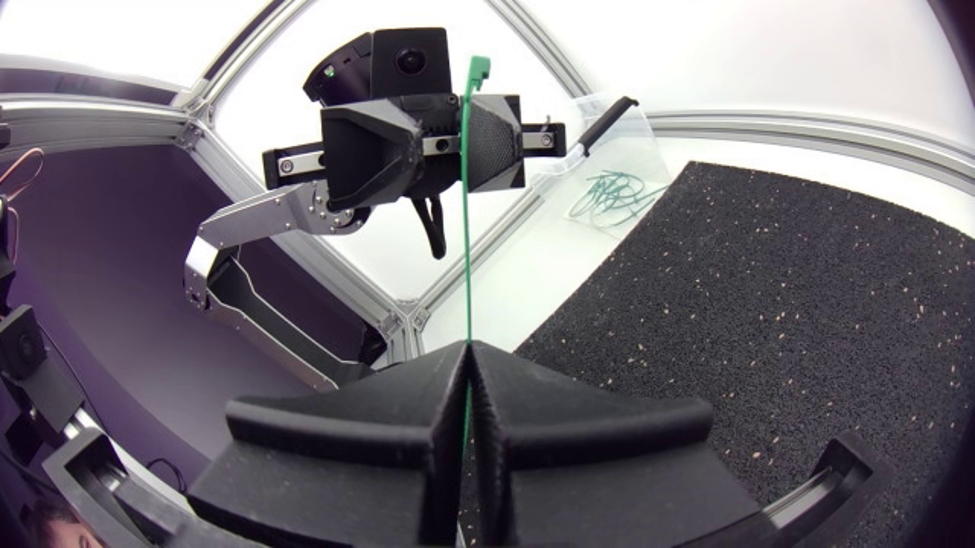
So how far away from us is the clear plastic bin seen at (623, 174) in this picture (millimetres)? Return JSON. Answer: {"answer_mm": 608}
